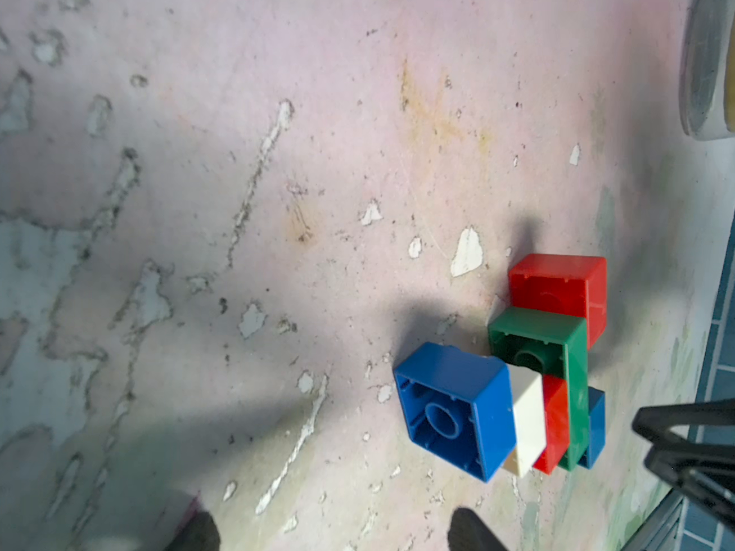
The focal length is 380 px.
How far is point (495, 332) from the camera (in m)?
0.161
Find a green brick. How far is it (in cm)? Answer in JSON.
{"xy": [541, 341], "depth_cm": 14.1}
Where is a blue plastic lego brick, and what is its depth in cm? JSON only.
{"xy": [454, 390], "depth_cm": 11.6}
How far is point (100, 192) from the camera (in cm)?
7.2
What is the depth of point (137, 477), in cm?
8.4
